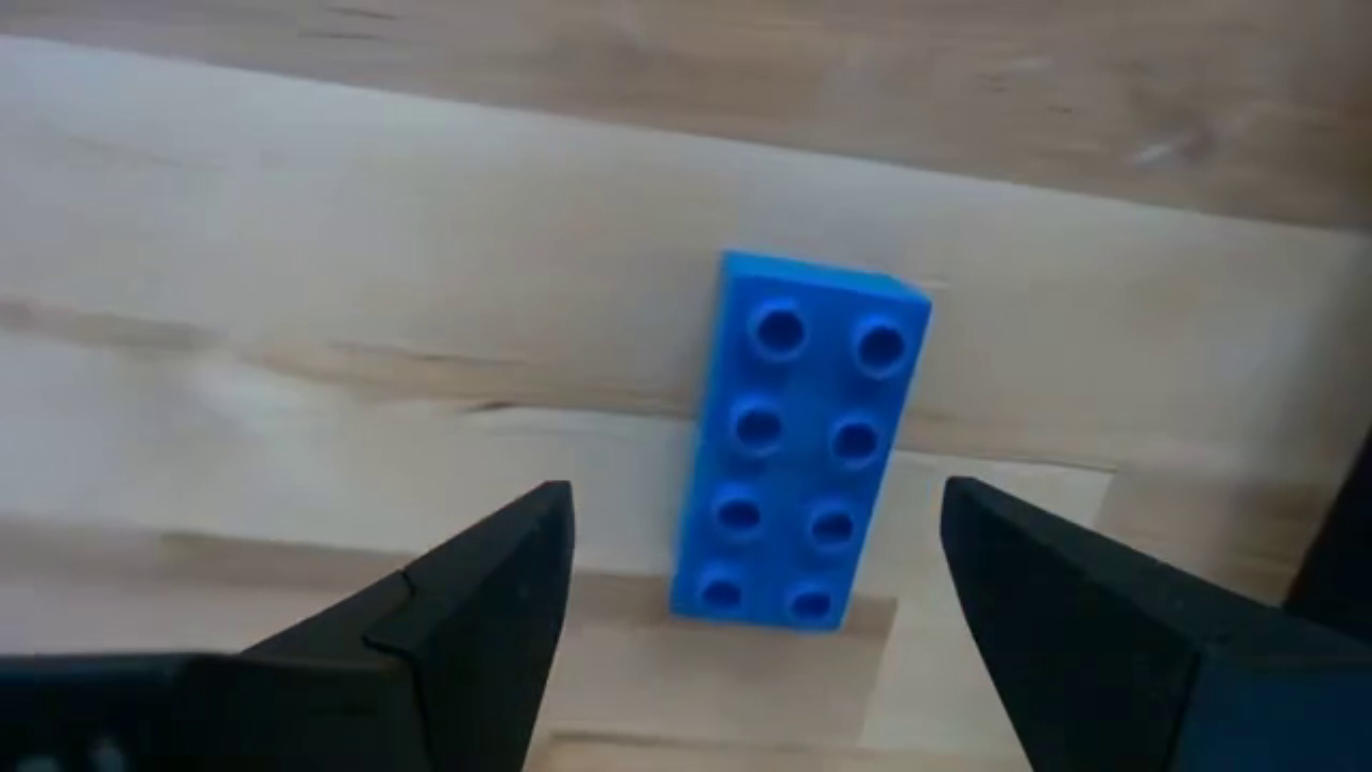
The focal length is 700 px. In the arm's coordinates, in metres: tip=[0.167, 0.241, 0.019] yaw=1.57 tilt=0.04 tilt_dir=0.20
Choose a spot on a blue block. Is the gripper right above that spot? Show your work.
Blue block: pixel (804, 438)
Where the gripper would land: (756, 449)
Error right in the picture ≈ 0.009 m
Error up in the picture ≈ 0.002 m
Picture right, in the arm's axes = (cos(yaw), sin(yaw)) = (cos(1.57), sin(1.57)) = (0.001, 1.000)
Picture up, in the arm's axes = (-sin(yaw), cos(yaw)) = (-1.000, 0.001)
Move = error right × picture right + error up × picture up = 0.009 × (0.001, 1.000) + 0.002 × (-1.000, 0.001) = (-0.002, 0.009) m
Goal = tip + move = (0.167, 0.241) + (-0.002, 0.009) = (0.165, 0.250) m
Distance to move = √((-0.002)² + 0.009²) = 0.009 m
Lined up (within 0.02 m)? 0.009 < 0.02, so yes
